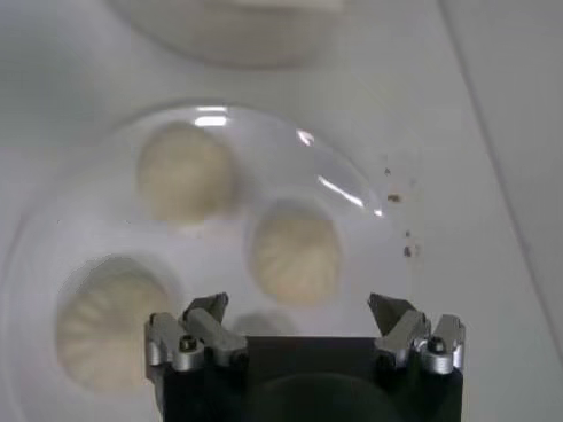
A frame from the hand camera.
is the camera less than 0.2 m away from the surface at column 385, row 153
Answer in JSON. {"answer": false}
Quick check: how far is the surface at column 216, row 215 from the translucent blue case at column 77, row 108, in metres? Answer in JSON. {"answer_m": null}
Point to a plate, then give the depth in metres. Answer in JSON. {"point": [38, 229], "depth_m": 0.269}
